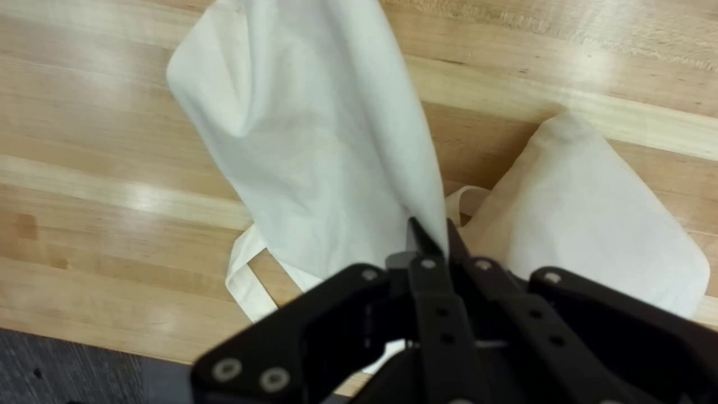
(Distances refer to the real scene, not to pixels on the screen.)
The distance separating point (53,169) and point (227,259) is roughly 15 cm.
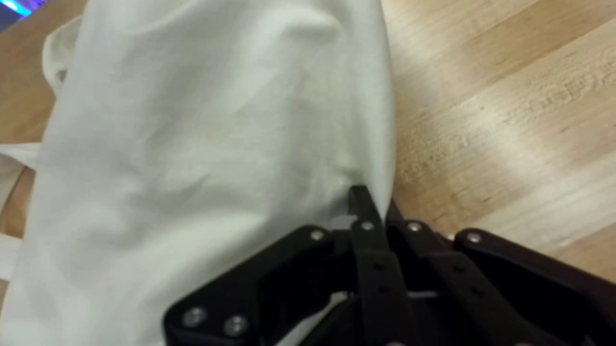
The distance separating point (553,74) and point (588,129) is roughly 3 cm.
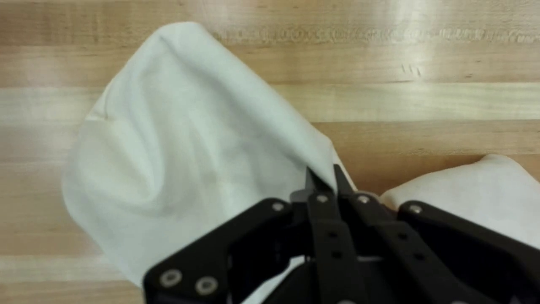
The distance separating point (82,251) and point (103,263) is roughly 2 cm.
